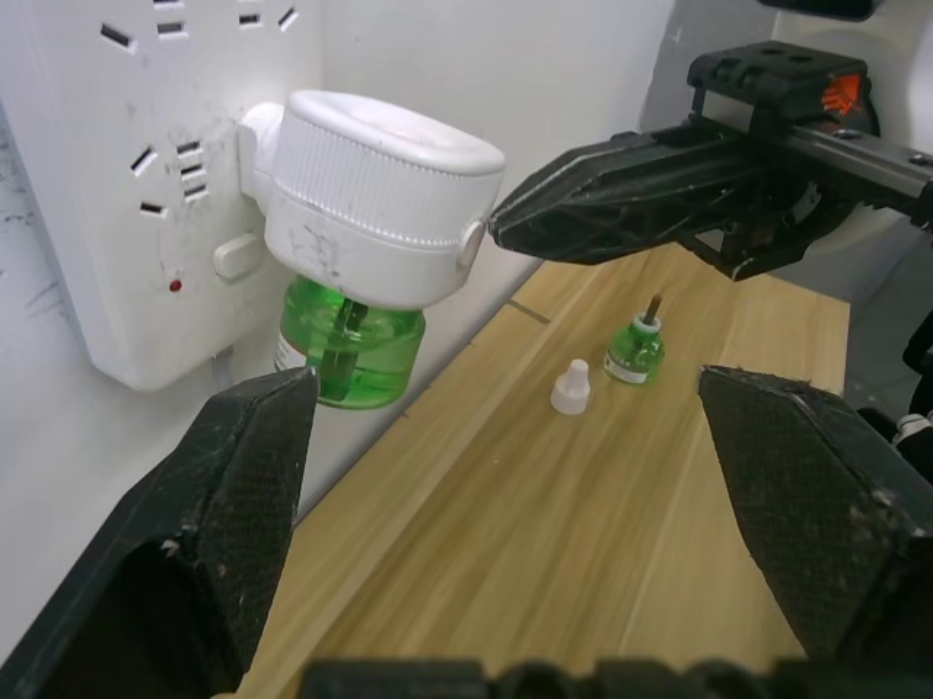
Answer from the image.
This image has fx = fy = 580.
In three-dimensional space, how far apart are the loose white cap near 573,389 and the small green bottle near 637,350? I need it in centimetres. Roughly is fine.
~6 centimetres
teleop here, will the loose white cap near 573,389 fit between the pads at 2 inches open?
yes
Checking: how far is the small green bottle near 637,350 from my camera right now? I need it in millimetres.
Roughly 444 millimetres from the viewpoint.
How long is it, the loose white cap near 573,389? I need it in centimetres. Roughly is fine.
I'd guess 4 centimetres.
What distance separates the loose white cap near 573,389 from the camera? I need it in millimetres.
422 millimetres, roughly.
